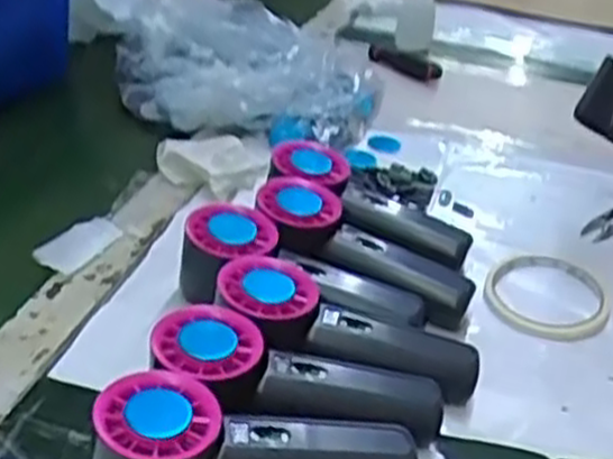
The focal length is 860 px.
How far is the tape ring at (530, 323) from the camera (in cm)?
60.4
